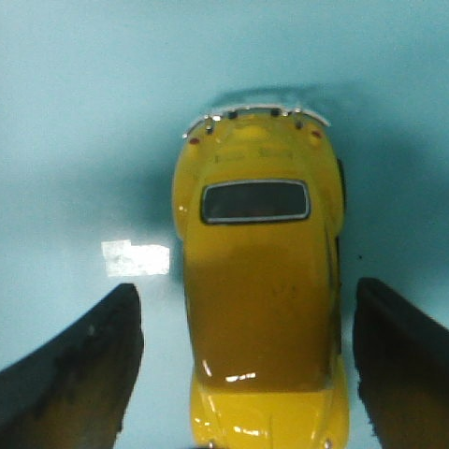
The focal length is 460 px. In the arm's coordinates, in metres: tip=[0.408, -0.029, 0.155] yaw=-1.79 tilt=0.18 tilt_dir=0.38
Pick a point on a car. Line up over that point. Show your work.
Car: pixel (258, 182)
Spot straight below the gripper: (242, 336)
Gap right in the picture ≈ 0.002 m
Gap up in the picture ≈ 0.039 m
Picture right, in the arm's axes = (cos(yaw), sin(yaw)) = (cos(-1.79), sin(-1.79)) = (-0.217, -0.976)
Picture up, in the arm's axes = (-sin(yaw), cos(yaw)) = (0.976, -0.217)
Move = gap right × picture right + gap up × picture up = 0.002 × (-0.217, -0.976) + 0.039 × (0.976, -0.217) = (0.038, -0.010) m
Target = tip + move = (0.408, -0.029) + (0.038, -0.010) = (0.446, -0.039) m
Distance to move = √(0.038² + (-0.010)²) = 0.039 m
Already lined up (within 0.02 m)? 0.039 ≥ 0.02, so no
